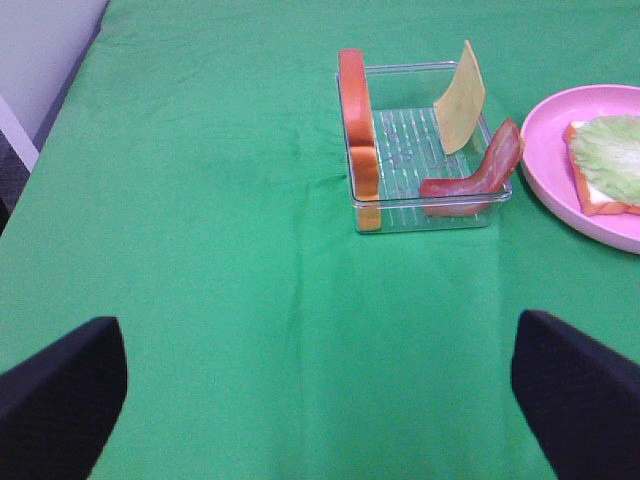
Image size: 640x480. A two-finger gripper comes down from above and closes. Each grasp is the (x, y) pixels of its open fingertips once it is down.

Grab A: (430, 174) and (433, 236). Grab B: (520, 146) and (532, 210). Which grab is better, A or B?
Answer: A

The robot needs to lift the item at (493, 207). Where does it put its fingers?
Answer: [[414, 175], [427, 233]]

